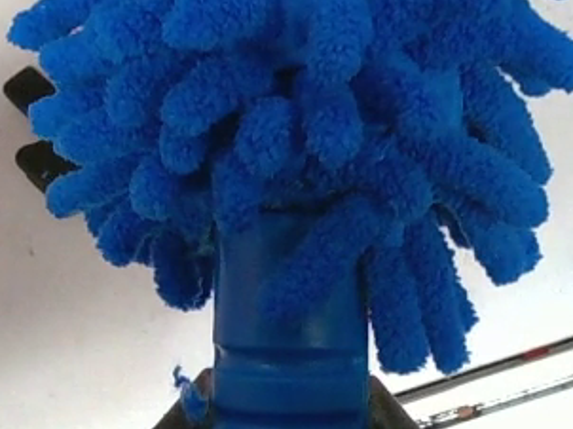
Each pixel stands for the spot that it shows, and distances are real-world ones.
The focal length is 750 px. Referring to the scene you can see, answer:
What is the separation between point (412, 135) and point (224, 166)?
0.085ft

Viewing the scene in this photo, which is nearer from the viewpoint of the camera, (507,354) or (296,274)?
(296,274)

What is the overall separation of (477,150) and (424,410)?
0.919 feet

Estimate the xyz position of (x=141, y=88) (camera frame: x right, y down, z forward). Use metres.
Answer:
(-0.020, -0.017, 0.104)

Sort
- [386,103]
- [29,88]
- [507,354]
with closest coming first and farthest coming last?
[386,103]
[507,354]
[29,88]

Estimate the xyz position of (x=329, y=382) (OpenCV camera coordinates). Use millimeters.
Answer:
(6, 25, 109)

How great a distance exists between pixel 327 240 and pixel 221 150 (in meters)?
0.019

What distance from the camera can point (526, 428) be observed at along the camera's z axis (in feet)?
1.163

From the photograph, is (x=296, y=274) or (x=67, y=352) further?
(x=67, y=352)

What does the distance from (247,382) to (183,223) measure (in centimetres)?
2.5

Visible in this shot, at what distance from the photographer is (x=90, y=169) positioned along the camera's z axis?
0.117 m

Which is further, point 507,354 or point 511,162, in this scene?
point 507,354

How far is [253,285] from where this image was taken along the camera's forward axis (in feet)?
0.357

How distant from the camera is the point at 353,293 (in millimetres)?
112

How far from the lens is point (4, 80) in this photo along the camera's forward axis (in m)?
0.393

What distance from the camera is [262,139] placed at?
99 mm

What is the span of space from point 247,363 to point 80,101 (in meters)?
0.047

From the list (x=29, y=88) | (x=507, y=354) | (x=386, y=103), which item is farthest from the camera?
(x=29, y=88)

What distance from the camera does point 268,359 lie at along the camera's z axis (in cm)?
10.9

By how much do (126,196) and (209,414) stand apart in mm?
37

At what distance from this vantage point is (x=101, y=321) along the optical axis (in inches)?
14.72

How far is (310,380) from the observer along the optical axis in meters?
0.108

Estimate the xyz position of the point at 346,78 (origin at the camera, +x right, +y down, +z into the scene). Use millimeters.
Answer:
(8, -17, 99)
